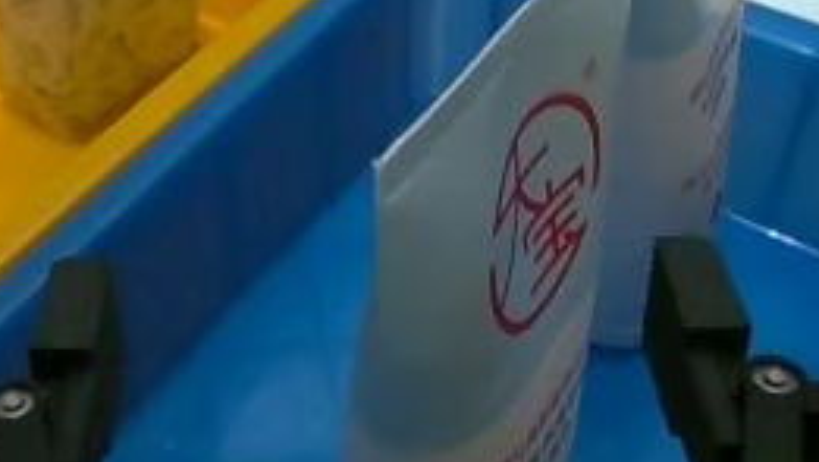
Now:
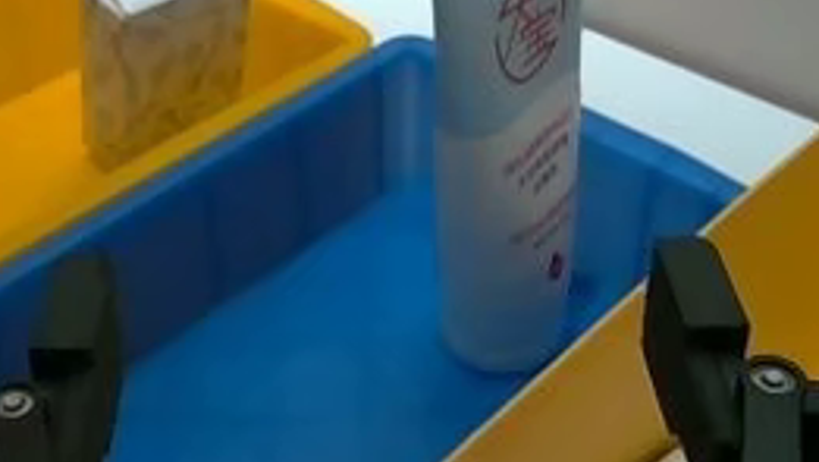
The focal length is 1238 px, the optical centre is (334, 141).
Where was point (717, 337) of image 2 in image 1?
on the gripper
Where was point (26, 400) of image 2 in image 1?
on the gripper
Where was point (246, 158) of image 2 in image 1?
[266, 100]
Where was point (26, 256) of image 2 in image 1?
out of view
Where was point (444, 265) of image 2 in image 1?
hidden
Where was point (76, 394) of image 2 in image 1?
on the gripper
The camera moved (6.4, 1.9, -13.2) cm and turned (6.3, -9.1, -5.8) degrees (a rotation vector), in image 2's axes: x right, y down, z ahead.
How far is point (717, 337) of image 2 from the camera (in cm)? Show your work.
Match in image 1: it moves with the camera, so can't triangulate
Depth ≈ 16.2 cm
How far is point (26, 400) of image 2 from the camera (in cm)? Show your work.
Match in image 1: it moves with the camera, so can't triangulate
Depth ≈ 15.2 cm
